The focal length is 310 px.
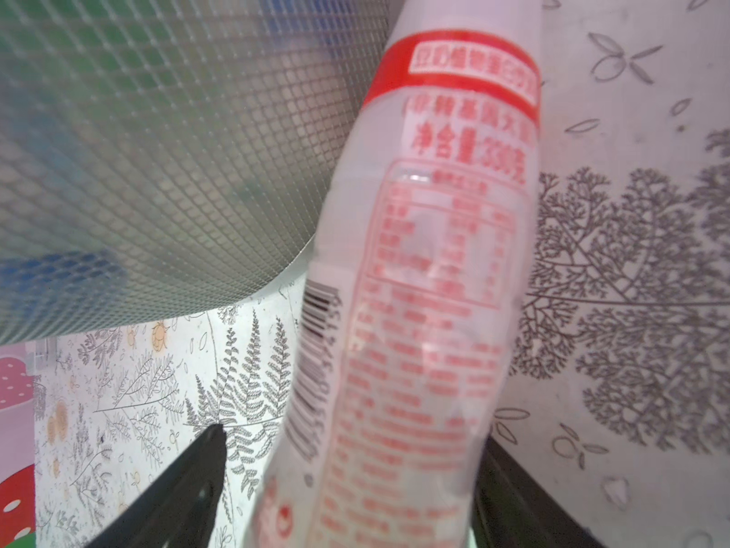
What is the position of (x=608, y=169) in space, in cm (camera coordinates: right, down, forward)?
(6.7, -2.7, 8.9)

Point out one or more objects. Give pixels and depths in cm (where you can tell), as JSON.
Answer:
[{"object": "bin", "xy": [101, 142], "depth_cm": 5.6}, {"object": "white plastic bottle", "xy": [409, 284]}]

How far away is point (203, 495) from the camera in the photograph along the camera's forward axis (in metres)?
0.08

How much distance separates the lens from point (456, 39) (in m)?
0.07

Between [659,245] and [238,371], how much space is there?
17.7cm

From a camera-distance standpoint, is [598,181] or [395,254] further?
[598,181]

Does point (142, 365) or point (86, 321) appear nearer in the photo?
point (86, 321)

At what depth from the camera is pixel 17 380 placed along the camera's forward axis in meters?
0.40

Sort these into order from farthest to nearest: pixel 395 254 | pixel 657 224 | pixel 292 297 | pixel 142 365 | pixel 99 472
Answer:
pixel 99 472 > pixel 142 365 > pixel 292 297 > pixel 657 224 > pixel 395 254

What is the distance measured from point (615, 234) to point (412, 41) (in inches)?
2.83

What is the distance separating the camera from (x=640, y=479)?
8.6 centimetres

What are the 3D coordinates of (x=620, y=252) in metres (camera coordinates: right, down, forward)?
(0.068, -0.006, 0.088)

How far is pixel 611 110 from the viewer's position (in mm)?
89

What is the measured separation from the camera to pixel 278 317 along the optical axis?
5.98 inches

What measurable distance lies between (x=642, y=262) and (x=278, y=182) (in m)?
0.10

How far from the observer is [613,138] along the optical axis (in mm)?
88

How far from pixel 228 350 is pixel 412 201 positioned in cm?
14.9

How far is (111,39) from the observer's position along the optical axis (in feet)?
0.16
